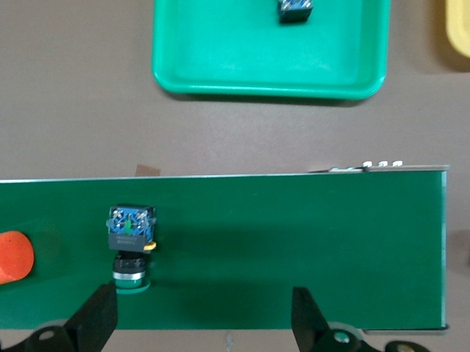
- the orange cylinder seen at <5, 255> left/right of gripper: Left
- L/R of the green tray seen at <227, 47> w.r.t. gripper: Right
- TCP to the green tray seen at <227, 47> along tool axis: 20.6 centimetres
- the orange cylinder seen at <5, 255> distance to camera: 27.4 centimetres
